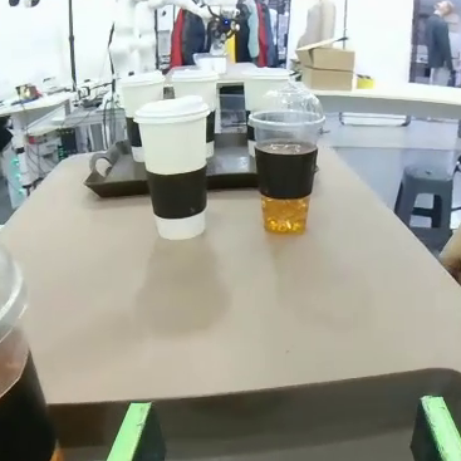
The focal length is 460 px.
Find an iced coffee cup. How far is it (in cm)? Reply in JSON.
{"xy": [288, 124], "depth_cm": 48.5}
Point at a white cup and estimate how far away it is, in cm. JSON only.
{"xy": [171, 124], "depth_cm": 47.2}
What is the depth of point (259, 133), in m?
0.512
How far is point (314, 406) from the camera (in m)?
0.306
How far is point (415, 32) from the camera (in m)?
5.322
